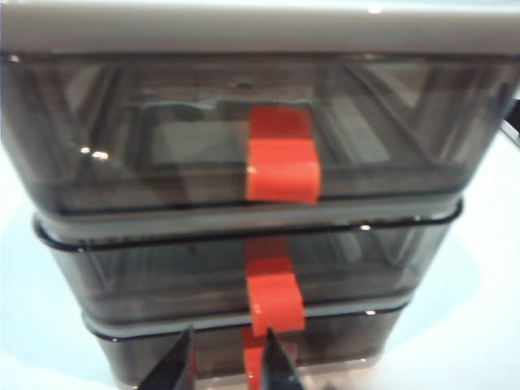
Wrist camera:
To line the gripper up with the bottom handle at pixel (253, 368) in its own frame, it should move 4 millimetres right and 55 millimetres down.
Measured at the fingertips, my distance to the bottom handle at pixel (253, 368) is 65 millimetres.
